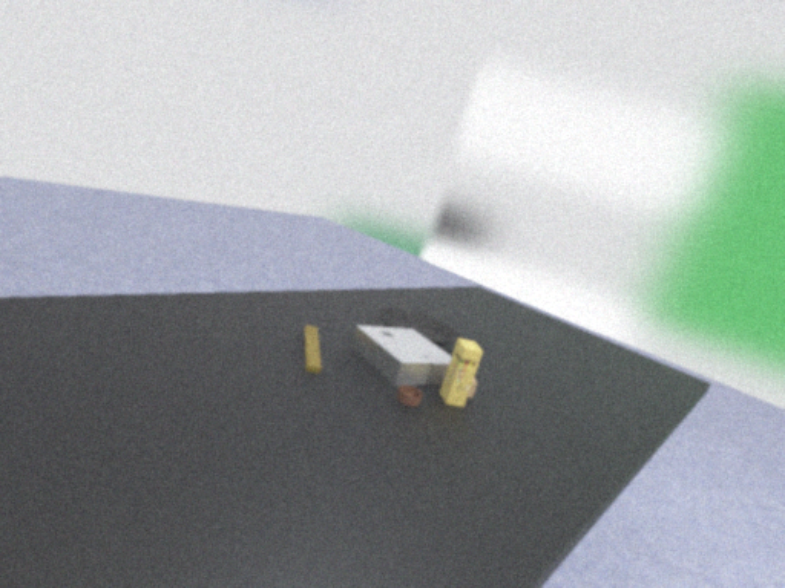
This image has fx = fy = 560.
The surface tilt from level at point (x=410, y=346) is 0 deg.
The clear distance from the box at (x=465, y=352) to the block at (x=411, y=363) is 2.7 cm.
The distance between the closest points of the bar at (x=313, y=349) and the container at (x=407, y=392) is 11.9 cm.
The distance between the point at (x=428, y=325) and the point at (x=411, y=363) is 34.7 cm.
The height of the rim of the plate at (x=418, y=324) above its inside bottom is 1.7 cm.
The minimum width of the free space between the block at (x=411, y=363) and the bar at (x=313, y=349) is 6.2 cm.
